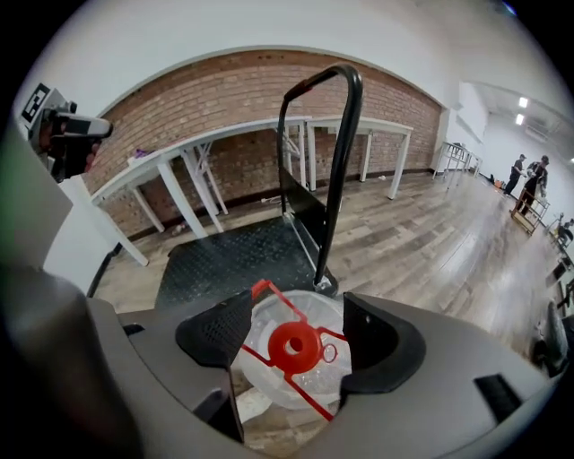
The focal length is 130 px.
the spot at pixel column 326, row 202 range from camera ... 50.9 in
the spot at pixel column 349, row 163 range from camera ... 58.6 in
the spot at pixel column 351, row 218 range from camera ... 42.7 in
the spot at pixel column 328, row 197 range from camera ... 10.4 in
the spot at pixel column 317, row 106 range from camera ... 39.8 in
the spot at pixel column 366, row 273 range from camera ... 27.7 in
